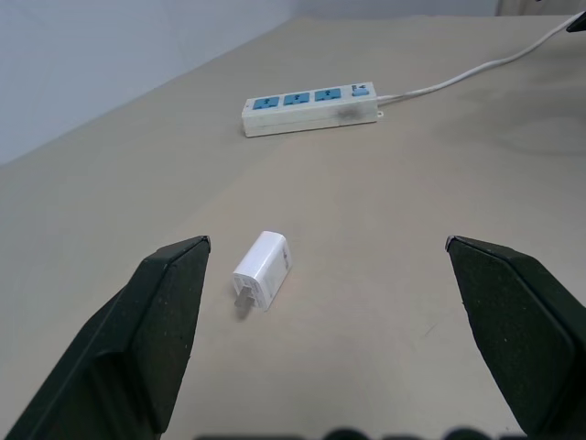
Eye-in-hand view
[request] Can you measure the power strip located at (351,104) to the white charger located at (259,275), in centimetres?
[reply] 27.6 centimetres.
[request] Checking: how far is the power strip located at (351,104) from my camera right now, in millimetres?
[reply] 431 millimetres.
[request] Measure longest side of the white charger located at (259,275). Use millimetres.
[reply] 60 millimetres.
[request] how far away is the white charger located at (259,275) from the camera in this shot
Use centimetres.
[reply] 23.8 centimetres.
